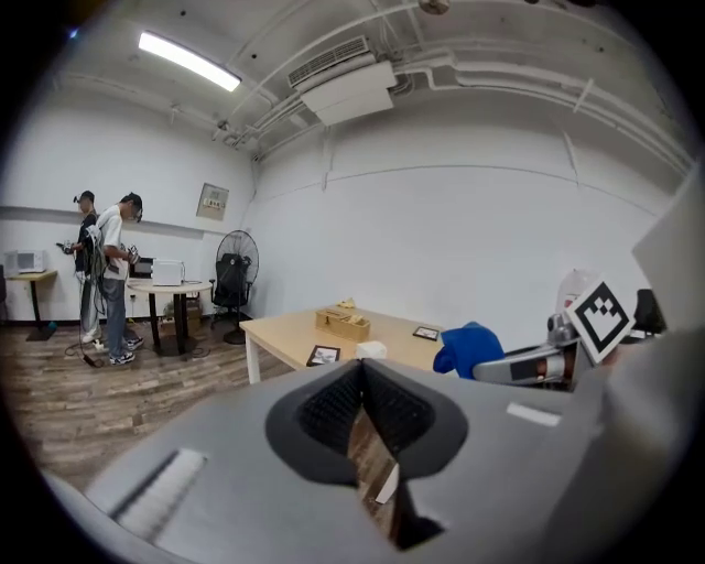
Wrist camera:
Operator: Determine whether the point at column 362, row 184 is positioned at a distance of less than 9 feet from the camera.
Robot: yes
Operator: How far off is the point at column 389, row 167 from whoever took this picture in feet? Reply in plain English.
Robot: Maybe 4.7 feet.
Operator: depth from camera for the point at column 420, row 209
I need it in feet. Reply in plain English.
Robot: About 4.3 feet from the camera.
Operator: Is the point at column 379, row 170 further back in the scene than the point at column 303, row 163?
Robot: no
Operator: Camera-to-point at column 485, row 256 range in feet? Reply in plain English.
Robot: Estimated at 3.4 feet.
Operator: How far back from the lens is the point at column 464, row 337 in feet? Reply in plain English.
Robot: I'd say 0.6 feet.
